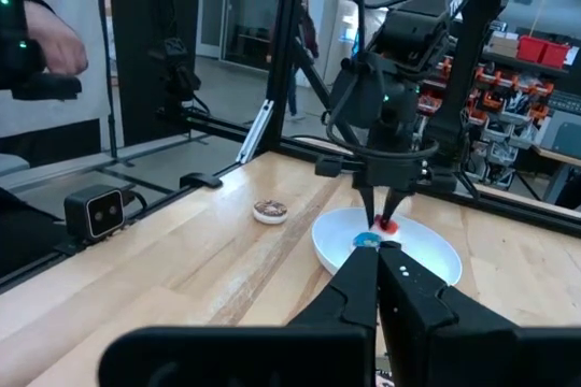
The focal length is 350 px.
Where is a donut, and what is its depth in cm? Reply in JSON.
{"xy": [269, 210], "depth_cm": 48.9}
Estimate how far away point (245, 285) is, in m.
0.36
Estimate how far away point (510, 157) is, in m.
2.08
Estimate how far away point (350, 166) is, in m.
0.46
